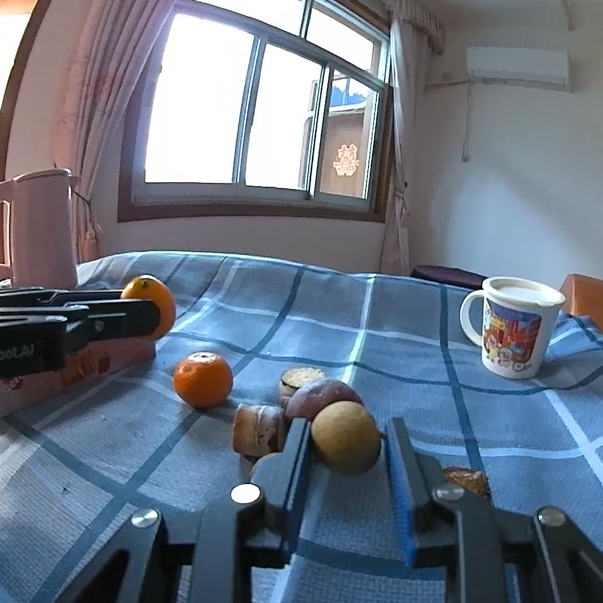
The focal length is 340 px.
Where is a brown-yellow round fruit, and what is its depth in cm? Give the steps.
Pixel: (344, 432)
Opposite edges: (330, 404), (362, 473)
Size in pixels = √((362 - 330)² + (473 - 404)²) = 76 px
Physical size ≈ 2.6 cm
Depth = focal length · physical size / size in pixels = 340 · 2.6 / 76 = 11.6 cm
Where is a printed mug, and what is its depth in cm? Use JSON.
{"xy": [521, 311], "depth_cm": 31.6}
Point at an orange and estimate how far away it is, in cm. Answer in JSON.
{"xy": [203, 377], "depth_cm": 23.3}
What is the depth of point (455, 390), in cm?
31.7
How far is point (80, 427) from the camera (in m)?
0.185
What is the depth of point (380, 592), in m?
0.124
